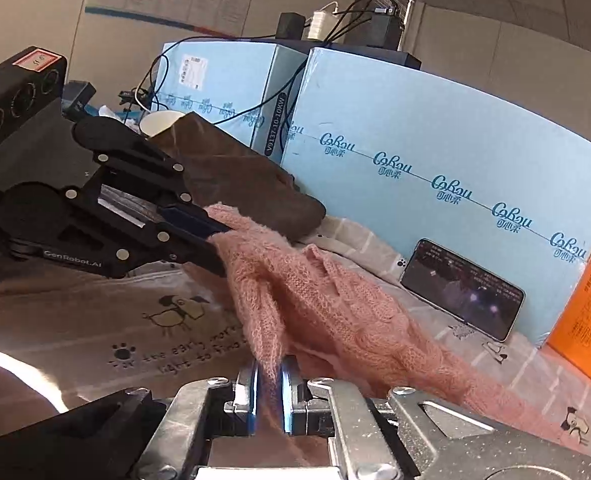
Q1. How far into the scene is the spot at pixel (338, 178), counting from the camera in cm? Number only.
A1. 54.0

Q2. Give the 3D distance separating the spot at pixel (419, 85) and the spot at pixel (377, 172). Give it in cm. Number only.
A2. 13.7

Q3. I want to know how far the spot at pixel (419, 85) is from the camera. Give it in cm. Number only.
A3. 45.7

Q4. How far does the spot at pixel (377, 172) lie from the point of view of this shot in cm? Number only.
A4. 50.9

